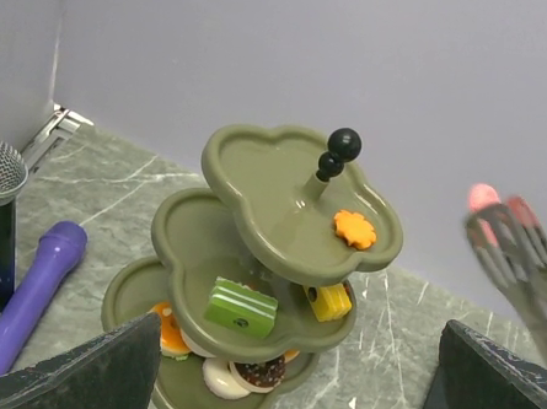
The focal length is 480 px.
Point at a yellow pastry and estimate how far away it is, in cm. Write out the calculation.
Position in the image: (328, 300)
Opposite edges: (311, 307), (349, 299)
Size in the image = √((349 − 311)² + (307 − 299)²) = 39 px
True size ≈ 4.3 cm
Distance = focal length × true size ÷ size in the image = 480 × 4.3 ÷ 39 = 52.9 cm
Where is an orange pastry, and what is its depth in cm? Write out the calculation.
Position in the image: (355, 230)
Opposite edges: (335, 214), (373, 244)
Size in the image = √((373 − 335)² + (244 − 214)²) = 48 px
True size ≈ 4.5 cm
Distance = focal length × true size ÷ size in the image = 480 × 4.5 ÷ 48 = 45.0 cm
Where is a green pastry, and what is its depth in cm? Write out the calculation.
Position in the image: (240, 306)
Opposite edges: (209, 297), (275, 320)
Size in the image = √((275 − 209)² + (320 − 297)²) = 70 px
True size ≈ 6.7 cm
Distance = focal length × true size ÷ size in the image = 480 × 6.7 ÷ 70 = 45.9 cm
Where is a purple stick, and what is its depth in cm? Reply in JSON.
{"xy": [26, 297], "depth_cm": 50.6}
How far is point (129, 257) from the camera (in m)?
0.628
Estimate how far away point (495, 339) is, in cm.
87.7
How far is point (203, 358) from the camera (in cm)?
59.0
